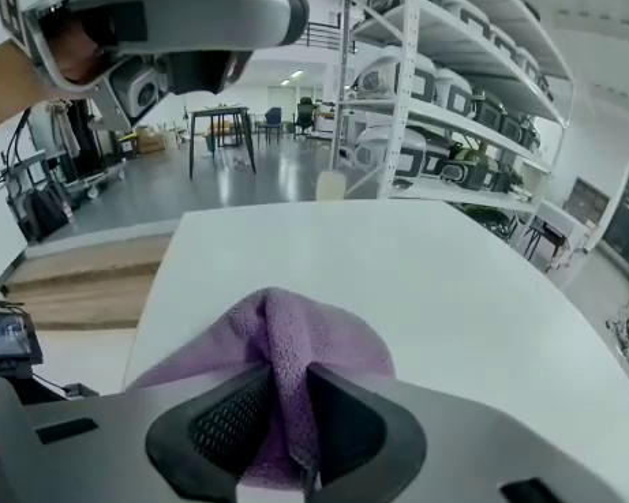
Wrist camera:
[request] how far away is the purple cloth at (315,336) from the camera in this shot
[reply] About 10.9 cm.
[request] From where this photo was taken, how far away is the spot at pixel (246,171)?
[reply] About 222.6 cm.
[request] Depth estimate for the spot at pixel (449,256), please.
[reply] About 27.3 cm.
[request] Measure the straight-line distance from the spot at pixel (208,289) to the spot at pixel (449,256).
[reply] About 31.4 cm.
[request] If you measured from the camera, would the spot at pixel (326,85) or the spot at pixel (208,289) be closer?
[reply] The spot at pixel (208,289).
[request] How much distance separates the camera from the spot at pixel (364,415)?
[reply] About 6.3 cm.
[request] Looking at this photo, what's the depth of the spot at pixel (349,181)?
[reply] About 113.0 cm.
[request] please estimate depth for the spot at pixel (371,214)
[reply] About 36.0 cm.
